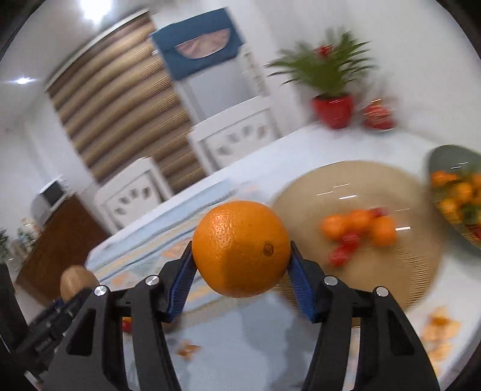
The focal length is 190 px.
Swiping on a touchscreen showing this image from the big orange located at (241, 244) straight over to the small red tomato located at (351, 239), would the swipe go right or left?
A. left
B. right
-> B
Which direction, left or right from the camera's perspective, does the big orange located at (241, 244) travel if someone pushes it directly away from the small red tomato located at (351, 239)?
A. right
B. left
-> B
